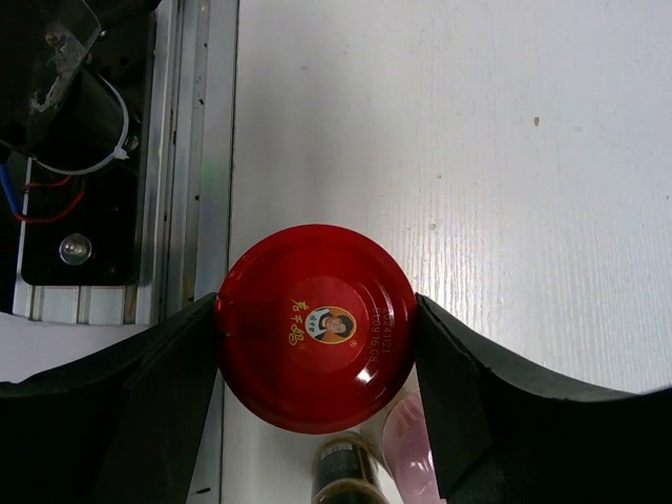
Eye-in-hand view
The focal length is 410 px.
- How far from the pink-capped shaker @ (412, 461) is the dark-capped spice jar @ (345, 475), in centimeters? Tell me briefly.
- Close to 5.5 centimetres.
- For this image, determine the depth of the pink-capped shaker @ (412, 461). Report lengths in centimeters. Tell me briefly.
- The depth is 15.1 centimetres.
- What's the z-distance of the dark-capped spice jar @ (345, 475) from the camera, in centimeters? Tell me briefly.
- The dark-capped spice jar @ (345, 475) sits about 19.3 centimetres away.
- What's the camera depth reading for the squat red-lidded jar @ (316, 326), in centimeters? Tell me briefly.
- It's 12.5 centimetres away.
- The spot at (95, 374) or the spot at (540, 208): which one is nearer the camera? Tell me briefly.
- The spot at (95, 374), by the look of it.
- Give me the range from the camera to the spot at (532, 155). Report lengths in centimeters. Tell me briefly.
- It's roughly 27.8 centimetres from the lens.
- distance camera the spot at (376, 40)
Report lengths in centimeters. Tell me briefly.
- Depth: 28.7 centimetres.
- Can you estimate how far the spot at (540, 208) is from the squat red-lidded jar @ (316, 326), in centimeters? Tell me briefly.
- Around 21.2 centimetres, point to point.
